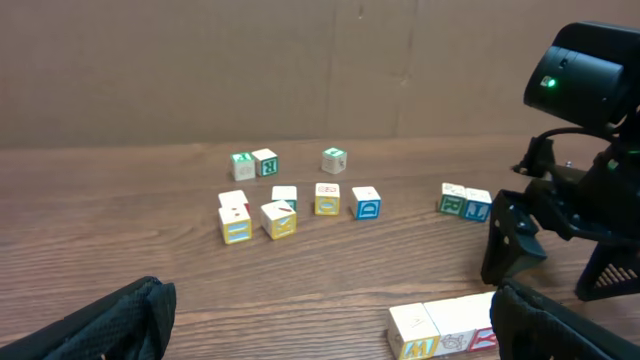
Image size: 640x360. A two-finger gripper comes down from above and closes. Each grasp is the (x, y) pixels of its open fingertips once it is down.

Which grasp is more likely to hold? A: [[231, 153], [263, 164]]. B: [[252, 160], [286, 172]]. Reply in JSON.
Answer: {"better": "B", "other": "finger_hits_object"}

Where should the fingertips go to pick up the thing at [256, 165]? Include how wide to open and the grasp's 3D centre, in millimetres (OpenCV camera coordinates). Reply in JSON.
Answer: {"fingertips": [[226, 172], [280, 166]], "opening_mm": 84, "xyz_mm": [-103, -17, 504]}

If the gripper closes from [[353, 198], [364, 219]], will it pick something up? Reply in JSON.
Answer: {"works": true}

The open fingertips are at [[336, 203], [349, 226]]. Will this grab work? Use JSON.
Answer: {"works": false, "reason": "misses"}

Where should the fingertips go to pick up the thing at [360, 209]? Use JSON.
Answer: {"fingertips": [[344, 209], [381, 206]]}

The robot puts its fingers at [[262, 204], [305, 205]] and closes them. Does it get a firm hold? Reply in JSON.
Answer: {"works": true}

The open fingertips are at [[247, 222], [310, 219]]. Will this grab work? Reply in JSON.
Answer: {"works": false, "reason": "blocked"}

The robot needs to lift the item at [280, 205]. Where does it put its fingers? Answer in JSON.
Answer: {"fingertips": [[259, 216], [303, 219]]}

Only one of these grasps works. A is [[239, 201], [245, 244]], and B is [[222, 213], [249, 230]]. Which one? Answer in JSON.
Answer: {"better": "A", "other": "too_narrow"}

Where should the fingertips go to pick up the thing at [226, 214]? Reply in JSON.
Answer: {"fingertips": [[214, 224], [256, 219]]}

